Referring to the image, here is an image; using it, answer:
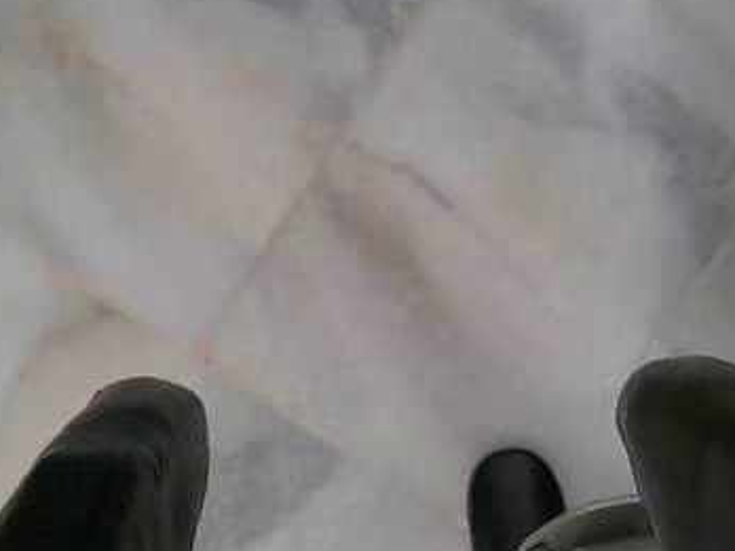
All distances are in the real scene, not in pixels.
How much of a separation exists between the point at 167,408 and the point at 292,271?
22.29 inches

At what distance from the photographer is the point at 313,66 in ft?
2.192

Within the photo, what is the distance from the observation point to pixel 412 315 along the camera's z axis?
2.096 feet

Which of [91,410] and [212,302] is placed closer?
[91,410]

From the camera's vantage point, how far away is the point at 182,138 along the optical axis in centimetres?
67.2

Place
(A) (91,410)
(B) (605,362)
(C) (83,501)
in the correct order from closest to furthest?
(C) (83,501) < (A) (91,410) < (B) (605,362)

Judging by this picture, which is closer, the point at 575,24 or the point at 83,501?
the point at 83,501

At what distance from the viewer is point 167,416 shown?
3.36 inches

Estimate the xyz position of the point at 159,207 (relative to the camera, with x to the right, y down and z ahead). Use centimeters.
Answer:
(-16.0, -5.1, 66.8)

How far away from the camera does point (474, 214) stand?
64.3 cm

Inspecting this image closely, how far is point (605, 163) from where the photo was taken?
63.8 cm

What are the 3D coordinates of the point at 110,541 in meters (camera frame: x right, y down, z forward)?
(-0.019, 0.020, 0.062)

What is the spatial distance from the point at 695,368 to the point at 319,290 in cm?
55.5

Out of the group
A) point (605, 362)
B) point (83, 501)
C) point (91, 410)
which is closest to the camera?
point (83, 501)

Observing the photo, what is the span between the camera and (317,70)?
667 mm

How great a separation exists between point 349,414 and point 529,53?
0.298 meters

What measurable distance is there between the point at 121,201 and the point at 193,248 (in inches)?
2.68

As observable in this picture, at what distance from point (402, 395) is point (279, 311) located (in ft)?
0.367

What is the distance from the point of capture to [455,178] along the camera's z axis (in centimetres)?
64.8

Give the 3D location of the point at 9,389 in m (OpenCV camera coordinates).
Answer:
(-0.279, 0.089, 0.664)

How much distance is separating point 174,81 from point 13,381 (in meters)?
0.264

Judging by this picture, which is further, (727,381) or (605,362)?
(605,362)

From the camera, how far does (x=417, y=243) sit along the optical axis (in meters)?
0.645
